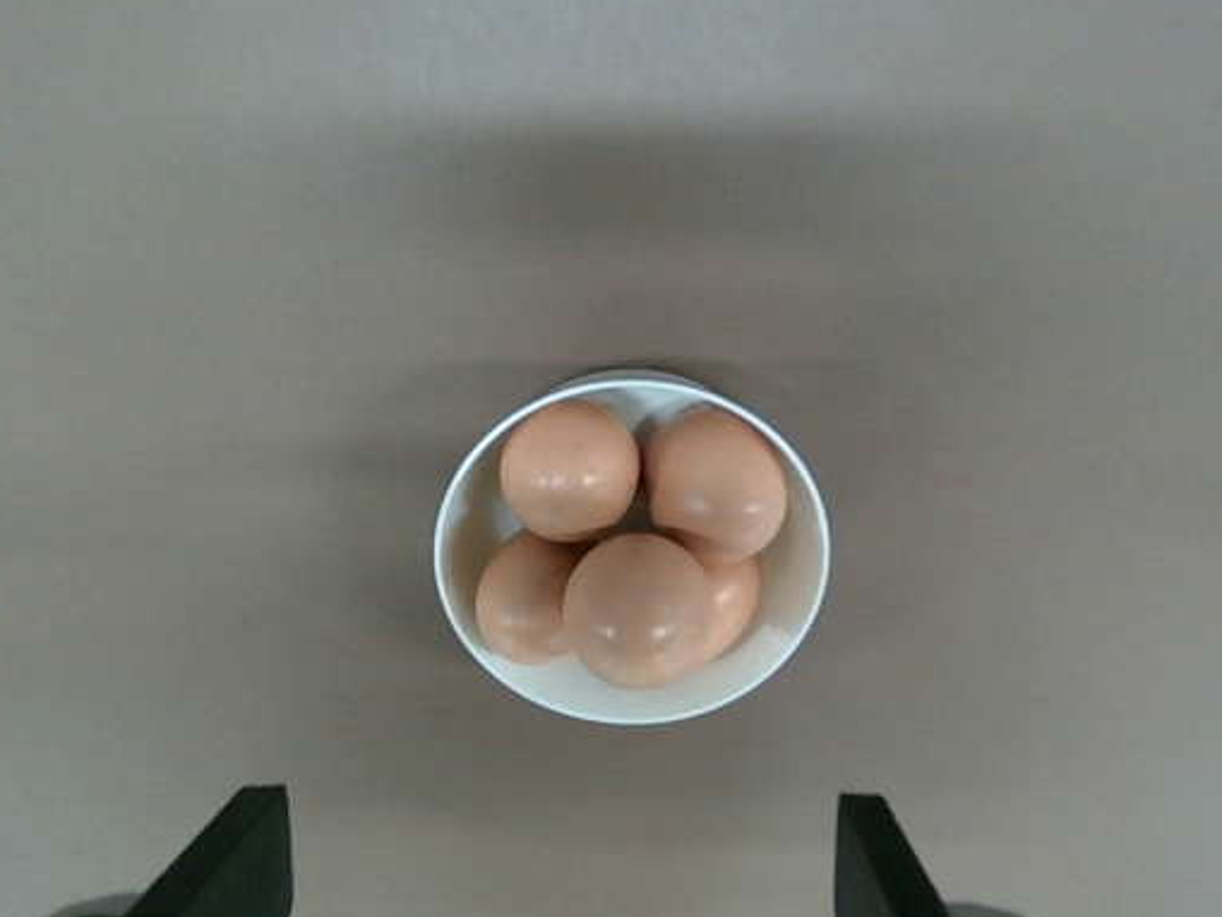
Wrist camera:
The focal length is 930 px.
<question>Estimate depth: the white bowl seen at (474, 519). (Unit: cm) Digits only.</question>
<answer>29</answer>
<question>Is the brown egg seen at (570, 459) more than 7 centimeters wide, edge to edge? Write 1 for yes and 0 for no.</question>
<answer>0</answer>
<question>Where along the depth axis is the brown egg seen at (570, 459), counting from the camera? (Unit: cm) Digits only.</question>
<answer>26</answer>
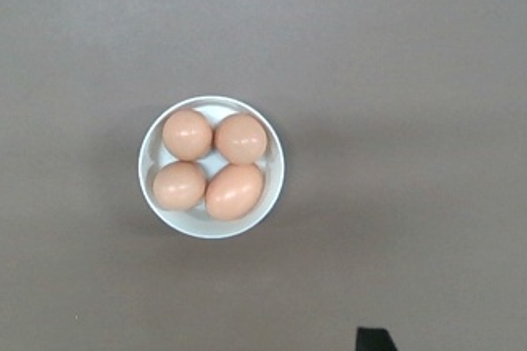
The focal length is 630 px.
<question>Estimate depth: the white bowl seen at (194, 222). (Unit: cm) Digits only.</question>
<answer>52</answer>
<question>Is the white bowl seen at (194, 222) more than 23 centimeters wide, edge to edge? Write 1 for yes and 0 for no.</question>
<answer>0</answer>
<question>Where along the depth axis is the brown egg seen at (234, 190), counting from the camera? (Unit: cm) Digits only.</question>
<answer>51</answer>
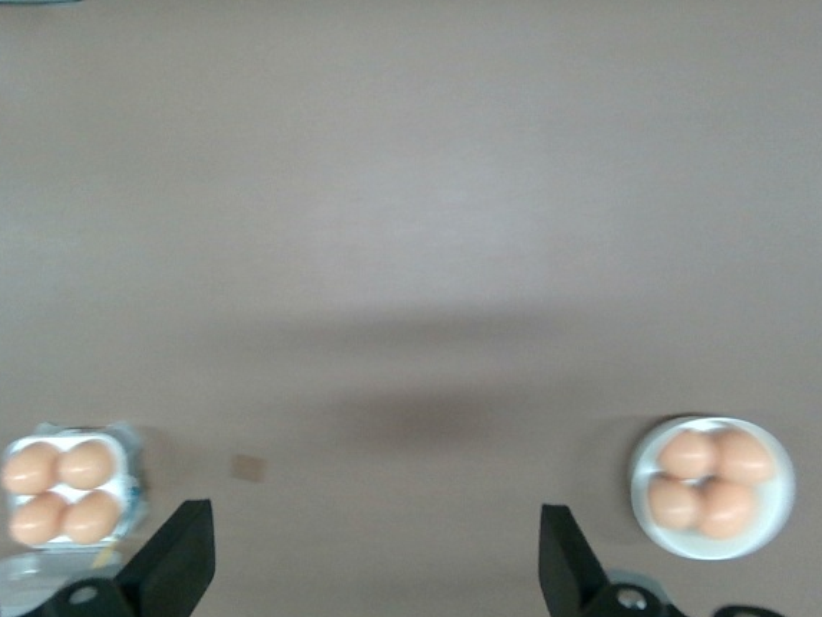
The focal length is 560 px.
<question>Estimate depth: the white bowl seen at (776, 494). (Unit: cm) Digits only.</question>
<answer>45</answer>
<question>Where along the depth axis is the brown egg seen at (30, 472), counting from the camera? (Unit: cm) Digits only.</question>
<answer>47</answer>
